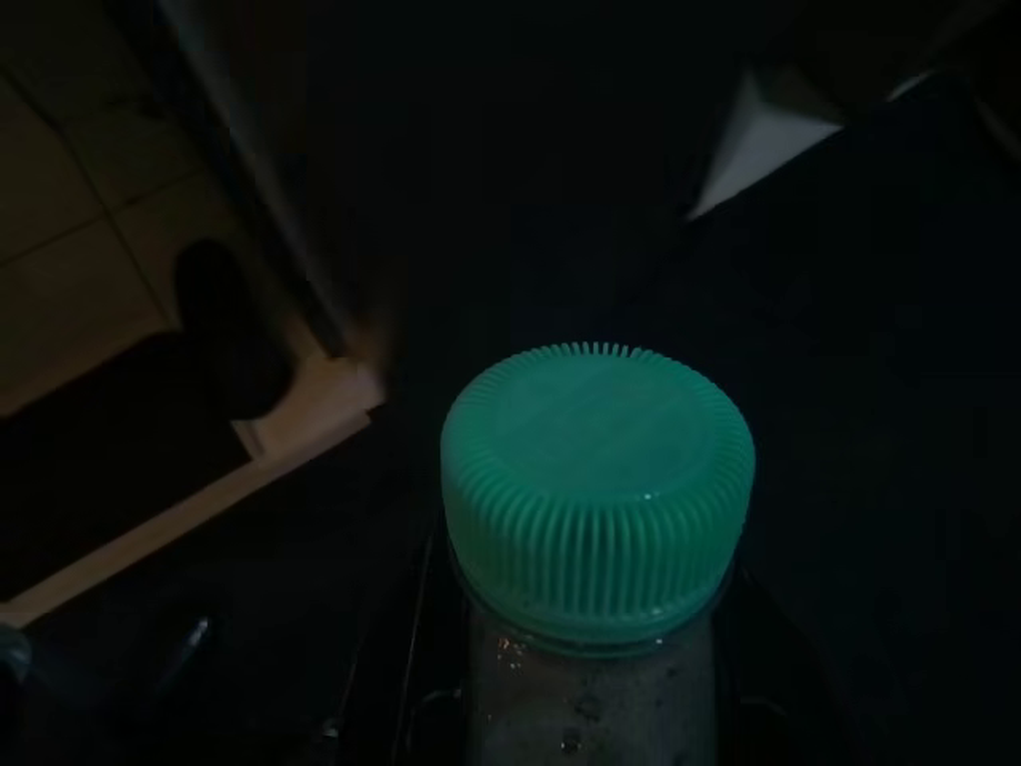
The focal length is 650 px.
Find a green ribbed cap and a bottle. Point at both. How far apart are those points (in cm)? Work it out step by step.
Green ribbed cap: at (594, 481), depth ≈ 6.3 cm
Bottle: at (589, 702), depth ≈ 6.7 cm
Gap in the image plane ≈ 2.4 cm
Depth gap = 6.7 - 6.3 = 0.4 cm
Distance = √(gap in the image plane² + depth gap²) = √(2.4² + 0.4²) = 2.4 cm
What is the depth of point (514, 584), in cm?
6.3
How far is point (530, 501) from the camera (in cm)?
6.1
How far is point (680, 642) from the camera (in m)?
0.067
